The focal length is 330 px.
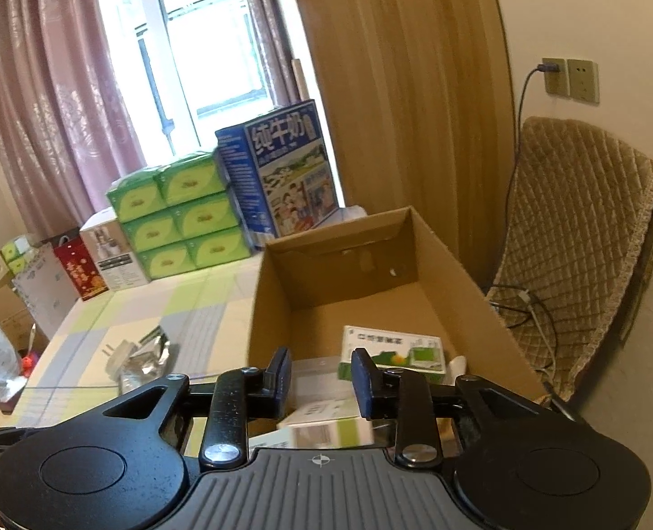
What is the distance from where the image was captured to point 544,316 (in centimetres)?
68.8

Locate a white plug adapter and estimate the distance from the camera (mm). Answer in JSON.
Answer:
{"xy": [121, 353], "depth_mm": 448}

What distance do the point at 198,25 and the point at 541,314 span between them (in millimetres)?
2630

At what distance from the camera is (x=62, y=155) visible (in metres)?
1.306

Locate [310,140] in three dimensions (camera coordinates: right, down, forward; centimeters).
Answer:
(-3.5, -27.1, 70.4)

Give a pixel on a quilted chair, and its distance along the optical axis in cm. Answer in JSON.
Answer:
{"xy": [578, 243], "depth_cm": 54.3}

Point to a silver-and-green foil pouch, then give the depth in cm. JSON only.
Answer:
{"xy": [145, 360], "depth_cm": 45.7}

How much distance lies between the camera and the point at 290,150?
663 millimetres

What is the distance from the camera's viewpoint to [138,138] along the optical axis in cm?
137.1

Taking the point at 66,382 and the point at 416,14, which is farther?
the point at 416,14

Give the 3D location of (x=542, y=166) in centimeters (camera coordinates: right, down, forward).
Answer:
(48.1, -22.3, 62.3)

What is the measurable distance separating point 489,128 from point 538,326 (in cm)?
51.6

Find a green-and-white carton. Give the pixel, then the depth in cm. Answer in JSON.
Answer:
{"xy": [393, 353], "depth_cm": 35.1}

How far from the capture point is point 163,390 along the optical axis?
80 mm

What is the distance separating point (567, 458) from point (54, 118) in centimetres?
203.4

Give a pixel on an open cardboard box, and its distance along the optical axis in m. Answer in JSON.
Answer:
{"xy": [452, 270], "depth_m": 0.345}

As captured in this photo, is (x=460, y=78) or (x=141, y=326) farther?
(x=460, y=78)

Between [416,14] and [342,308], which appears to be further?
[416,14]

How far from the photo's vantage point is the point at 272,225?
0.665m

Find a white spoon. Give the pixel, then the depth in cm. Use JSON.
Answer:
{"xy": [457, 364], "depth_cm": 35.0}

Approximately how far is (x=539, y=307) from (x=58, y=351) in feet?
3.721

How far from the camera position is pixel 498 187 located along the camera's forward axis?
2.772 feet

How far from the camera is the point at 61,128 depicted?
1.257m
